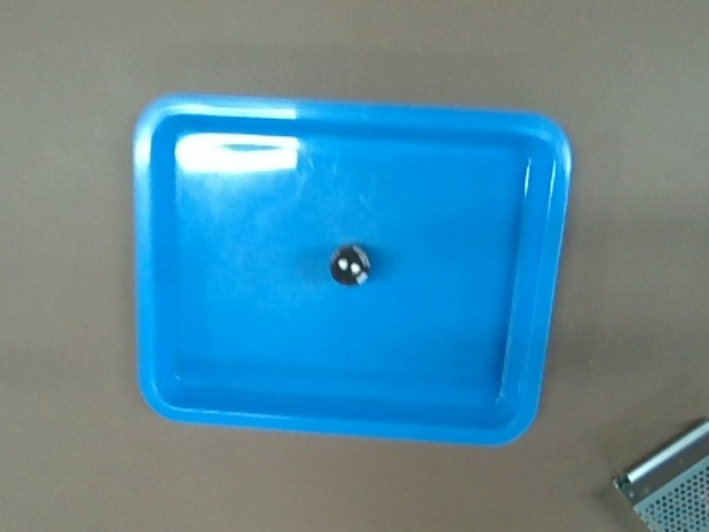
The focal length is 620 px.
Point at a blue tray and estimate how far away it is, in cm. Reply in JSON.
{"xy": [256, 191], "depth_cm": 50.7}
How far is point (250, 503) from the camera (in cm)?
57.7
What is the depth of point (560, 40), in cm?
47.0
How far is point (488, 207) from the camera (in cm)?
50.2
